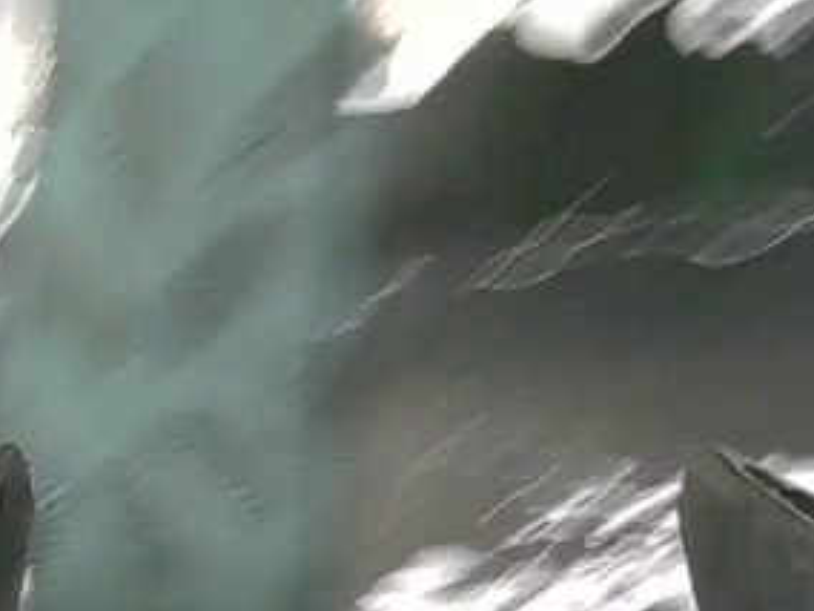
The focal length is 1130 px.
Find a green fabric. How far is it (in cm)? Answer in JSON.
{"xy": [179, 273], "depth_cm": 25.1}
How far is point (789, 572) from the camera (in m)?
0.113
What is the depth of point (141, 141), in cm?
24.3
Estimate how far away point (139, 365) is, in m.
0.259
